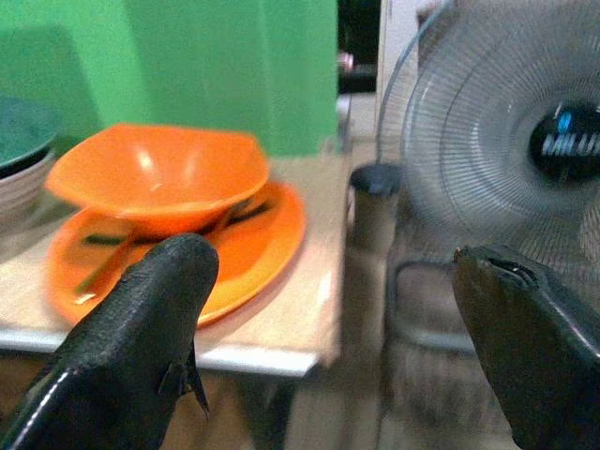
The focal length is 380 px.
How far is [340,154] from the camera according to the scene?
50.8cm

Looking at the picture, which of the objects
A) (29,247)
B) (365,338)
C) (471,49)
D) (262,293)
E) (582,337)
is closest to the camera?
(582,337)

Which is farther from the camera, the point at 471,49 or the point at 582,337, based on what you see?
the point at 471,49

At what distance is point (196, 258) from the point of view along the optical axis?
90 millimetres

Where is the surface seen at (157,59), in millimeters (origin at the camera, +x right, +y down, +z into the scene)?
(-184, -209, 478)

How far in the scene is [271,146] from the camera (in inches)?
20.40

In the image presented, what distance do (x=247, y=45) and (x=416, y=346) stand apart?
49.9cm

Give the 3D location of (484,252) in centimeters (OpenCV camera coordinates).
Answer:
(4.4, 0.7, 9.2)

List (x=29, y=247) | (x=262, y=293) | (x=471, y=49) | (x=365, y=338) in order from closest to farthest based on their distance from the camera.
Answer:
(x=262, y=293) < (x=29, y=247) < (x=471, y=49) < (x=365, y=338)

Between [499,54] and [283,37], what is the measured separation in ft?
0.862

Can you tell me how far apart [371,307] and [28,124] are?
2.279 ft

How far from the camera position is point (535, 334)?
0.069 m

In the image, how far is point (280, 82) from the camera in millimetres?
471

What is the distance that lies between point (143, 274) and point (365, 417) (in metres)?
0.887

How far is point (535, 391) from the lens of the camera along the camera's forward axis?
6.9 centimetres

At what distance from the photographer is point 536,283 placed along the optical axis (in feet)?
0.240

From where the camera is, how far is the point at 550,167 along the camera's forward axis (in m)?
0.458

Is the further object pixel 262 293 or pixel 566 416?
pixel 262 293

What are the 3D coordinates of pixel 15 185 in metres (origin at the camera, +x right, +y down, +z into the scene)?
(-0.254, -0.035, 0.335)

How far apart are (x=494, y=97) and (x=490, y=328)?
46.8 centimetres

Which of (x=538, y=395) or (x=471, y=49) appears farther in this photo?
(x=471, y=49)

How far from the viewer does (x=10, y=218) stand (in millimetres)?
357

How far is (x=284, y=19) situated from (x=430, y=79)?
20.1 centimetres
